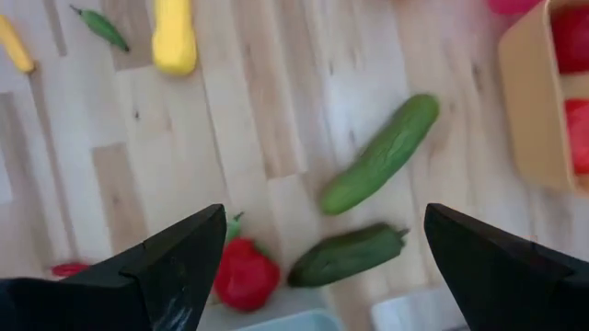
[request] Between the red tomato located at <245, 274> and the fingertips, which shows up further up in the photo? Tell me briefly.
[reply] The fingertips are further up in the photo.
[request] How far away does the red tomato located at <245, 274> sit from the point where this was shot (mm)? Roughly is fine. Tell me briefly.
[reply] Roughly 267 mm.
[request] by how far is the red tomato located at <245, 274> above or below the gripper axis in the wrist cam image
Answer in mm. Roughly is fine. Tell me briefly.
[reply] Roughly 128 mm down.
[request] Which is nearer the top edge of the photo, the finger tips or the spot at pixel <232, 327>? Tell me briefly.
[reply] The finger tips are nearer the top of the photo than the spot at pixel <232, 327>.
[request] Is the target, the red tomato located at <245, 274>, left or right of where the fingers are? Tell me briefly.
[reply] I'm going with left.
